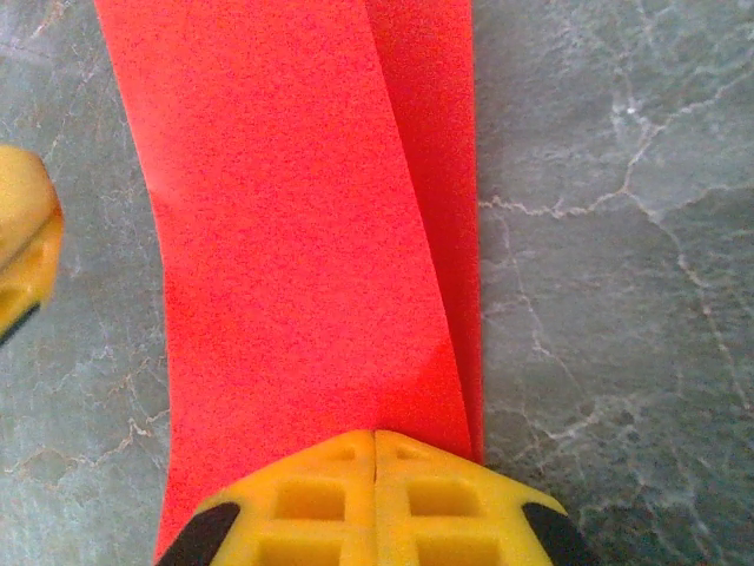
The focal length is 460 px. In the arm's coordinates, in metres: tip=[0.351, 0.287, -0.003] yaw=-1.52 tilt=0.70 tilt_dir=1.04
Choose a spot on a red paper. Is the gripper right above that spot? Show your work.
Red paper: pixel (308, 323)
Spot straight below the gripper: (383, 452)
Offset right in the image ~ -0.015 m
Offset up in the image ~ 0.026 m
Image right, in the arm's axes = (cos(yaw), sin(yaw)) = (cos(-1.52), sin(-1.52)) = (0.051, -0.999)
Image up, in the arm's axes = (-sin(yaw), cos(yaw)) = (0.999, 0.051)
Move = offset right * image right + offset up * image up = -0.015 * (0.051, -0.999) + 0.026 * (0.999, 0.051) = (0.025, 0.016) m
New position = tip + move = (0.351, 0.287) + (0.025, 0.016) = (0.376, 0.303) m
Distance to move = sqrt(0.025**2 + 0.016**2) = 0.030 m
Lined up (within 0.02 m)? 0.030 >= 0.02, so no
